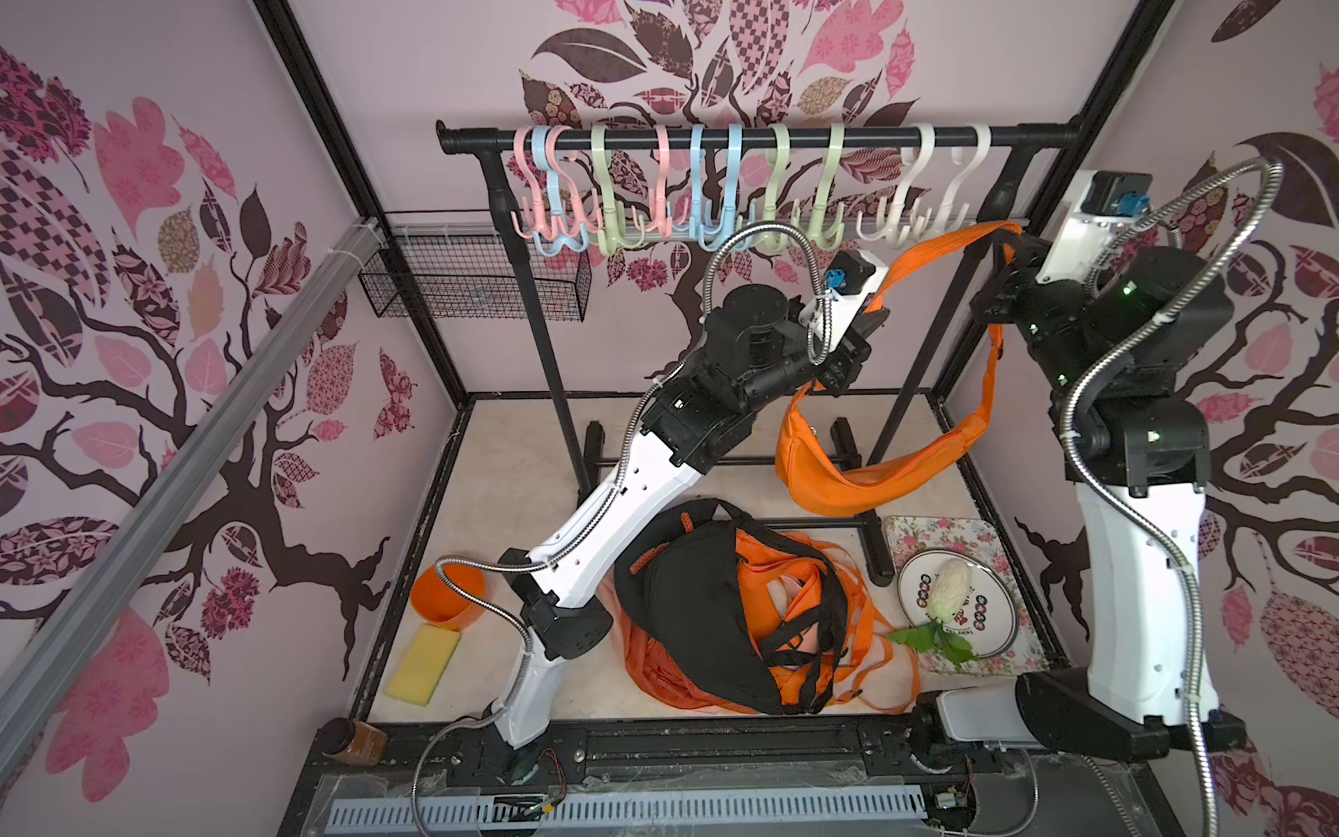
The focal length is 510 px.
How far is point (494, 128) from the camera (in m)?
0.522
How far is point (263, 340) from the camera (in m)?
0.680
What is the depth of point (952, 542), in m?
0.974
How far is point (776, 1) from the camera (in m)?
0.708
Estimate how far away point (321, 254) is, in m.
0.804
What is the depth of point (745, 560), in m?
0.882
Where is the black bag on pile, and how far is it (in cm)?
(747, 610), 86.5 cm
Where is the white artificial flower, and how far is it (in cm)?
(949, 591), 86.6 cm
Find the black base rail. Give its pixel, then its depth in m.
(849, 749), 0.759 m
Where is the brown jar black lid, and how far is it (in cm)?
(342, 740), 67.3 cm
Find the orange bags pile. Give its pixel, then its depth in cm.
(709, 613), 77.4 cm
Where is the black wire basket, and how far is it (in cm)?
(455, 280), 123.5 cm
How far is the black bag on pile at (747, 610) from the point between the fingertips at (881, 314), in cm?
53.7
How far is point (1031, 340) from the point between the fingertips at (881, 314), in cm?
15.1
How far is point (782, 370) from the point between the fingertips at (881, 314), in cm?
16.0
